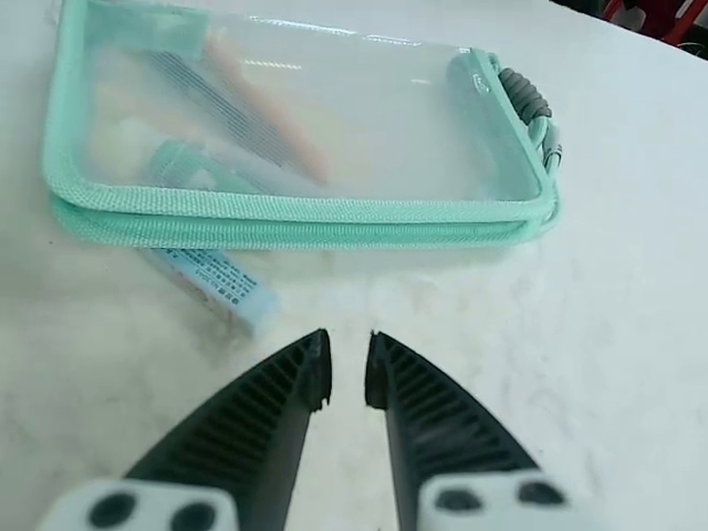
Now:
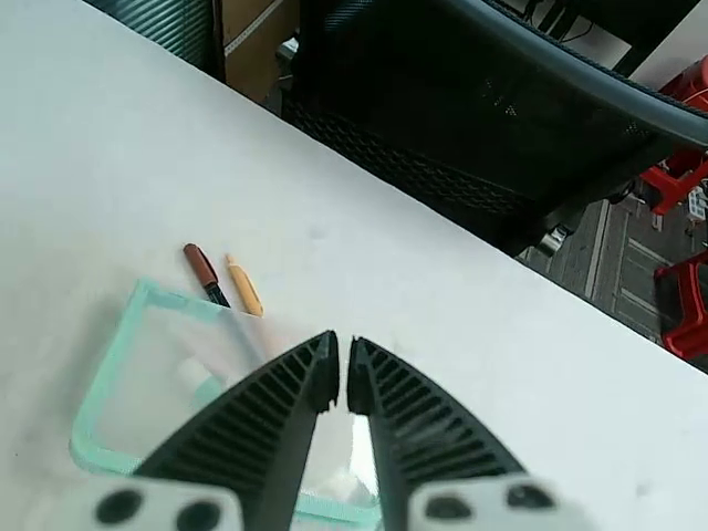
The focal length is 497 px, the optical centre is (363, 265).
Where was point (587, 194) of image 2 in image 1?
out of view
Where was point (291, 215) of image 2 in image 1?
out of view
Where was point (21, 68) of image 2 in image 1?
out of view
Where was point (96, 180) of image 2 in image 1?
out of view
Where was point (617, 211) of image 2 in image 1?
hidden
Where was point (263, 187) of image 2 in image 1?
out of view
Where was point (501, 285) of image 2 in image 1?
[565, 47]
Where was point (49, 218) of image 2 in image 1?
out of view
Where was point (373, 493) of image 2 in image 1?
[473, 291]
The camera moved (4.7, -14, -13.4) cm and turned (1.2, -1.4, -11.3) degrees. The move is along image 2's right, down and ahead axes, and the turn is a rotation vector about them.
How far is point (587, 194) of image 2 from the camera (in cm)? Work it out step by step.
Match in image 1: out of view, so can't triangulate
Depth by eye ≈ 60.2 cm
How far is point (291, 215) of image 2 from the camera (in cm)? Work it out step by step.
Match in image 1: out of view, so can't triangulate
Depth by eye ≈ 47.0 cm
